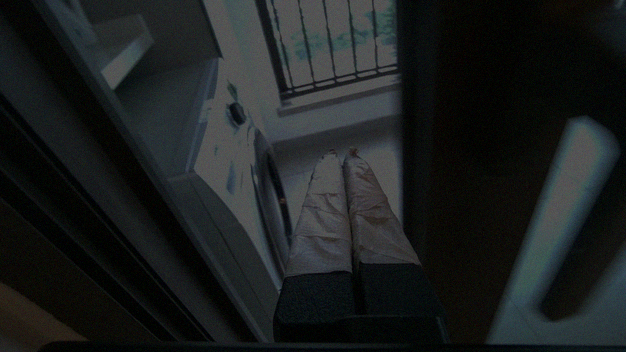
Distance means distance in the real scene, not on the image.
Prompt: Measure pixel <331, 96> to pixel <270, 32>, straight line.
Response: Around 47.4 cm.

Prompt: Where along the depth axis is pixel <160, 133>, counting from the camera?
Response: About 64.0 cm.

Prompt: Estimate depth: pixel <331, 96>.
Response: Roughly 181.0 cm.

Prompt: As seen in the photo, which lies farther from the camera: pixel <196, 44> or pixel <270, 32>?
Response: Pixel <270, 32>, I'd say.

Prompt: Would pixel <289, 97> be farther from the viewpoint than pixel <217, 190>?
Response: Yes

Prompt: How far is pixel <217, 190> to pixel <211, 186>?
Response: approx 1.8 cm

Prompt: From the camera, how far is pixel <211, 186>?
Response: Depth: 50.3 cm.

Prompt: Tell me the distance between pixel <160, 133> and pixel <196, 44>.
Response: ~36.6 cm

